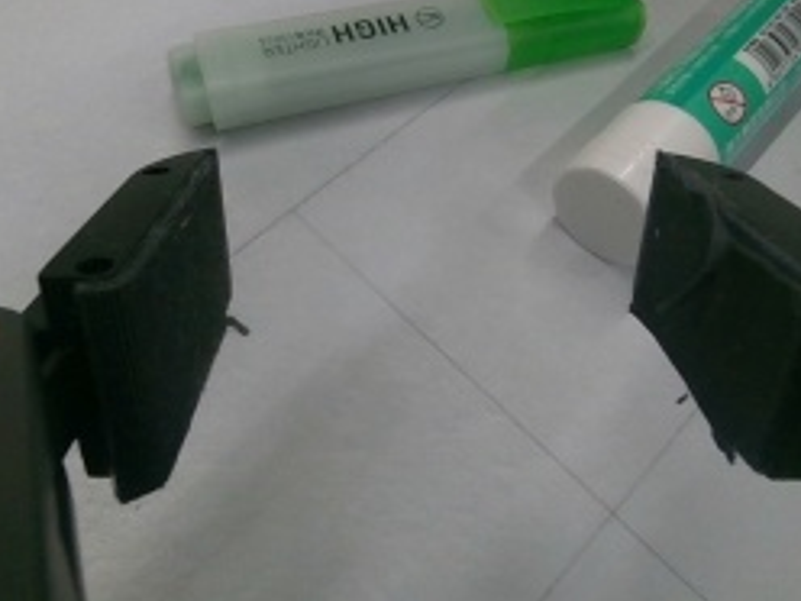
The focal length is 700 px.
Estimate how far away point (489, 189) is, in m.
0.166
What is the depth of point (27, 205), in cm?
15.9
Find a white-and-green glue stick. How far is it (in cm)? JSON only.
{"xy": [708, 108], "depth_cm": 14.8}
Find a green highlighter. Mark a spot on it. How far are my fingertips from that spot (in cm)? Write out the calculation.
Where the fingertips would meet: at (418, 237), depth ~ 10.8 cm
Green highlighter: at (405, 46), depth ~ 17.0 cm
Forward = object depth - fingertip depth = 17.0 - 10.8 = 6.2 cm
Right of the fingertips ~ 0.0 cm
Down from the fingertips ~ -4.9 cm
Total distance = sqrt(forward**2 + right**2 + down**2) = sqrt(6.2**2 + 0.0**2 + (-4.9)**2) = 7.9 cm
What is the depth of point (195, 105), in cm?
16.3
